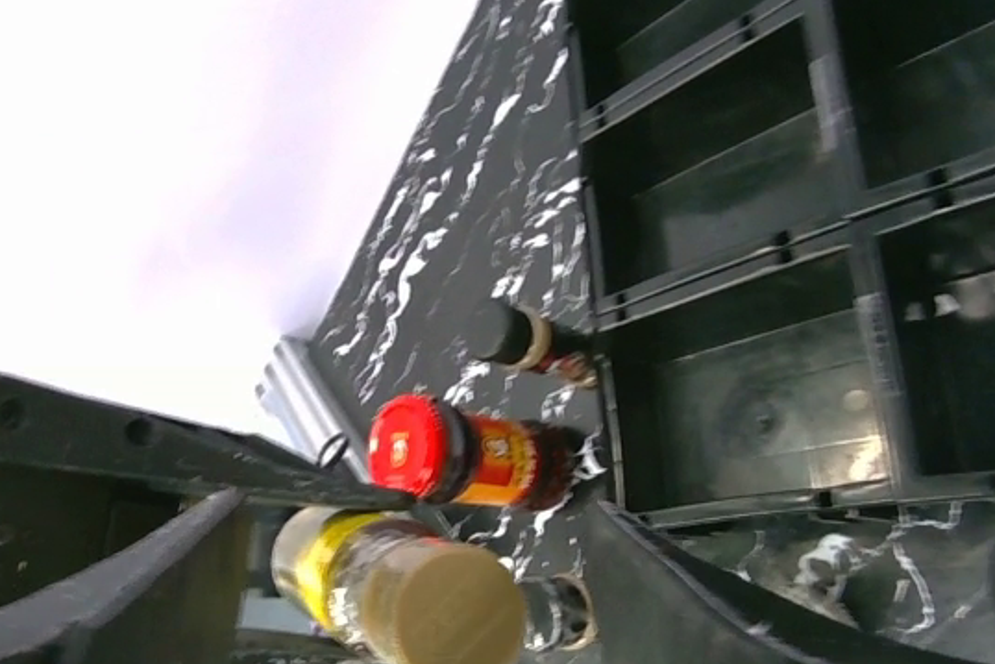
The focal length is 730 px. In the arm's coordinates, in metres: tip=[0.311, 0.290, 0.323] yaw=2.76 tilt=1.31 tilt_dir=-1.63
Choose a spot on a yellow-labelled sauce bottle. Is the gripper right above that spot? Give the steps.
Yellow-labelled sauce bottle: at (428, 602)
Going straight down, the gripper lands at: (910, 570)
Gap right in the image ≈ 0.007 m (measured in the arm's xy plane; from this camera angle, the point appears left of the landing spot)
Gap up in the image ≈ -0.019 m
Image right, in the arm's axes = (cos(yaw), sin(yaw)) = (cos(2.76), sin(2.76)) = (-0.928, 0.372)
Image up, in the arm's axes = (-sin(yaw), cos(yaw)) = (-0.372, -0.928)
Move = gap right × image right + gap up × image up = 0.007 × (-0.928, 0.372) + (-0.019) × (-0.372, -0.928) = (0.001, 0.020) m
New position = tip + move = (0.311, 0.290) + (0.001, 0.020) = (0.312, 0.310) m
Distance to move = √(0.001² + 0.020²) = 0.02002 m
Lined up (within 0.02 m)? 0.02002 ≥ 0.02, so no
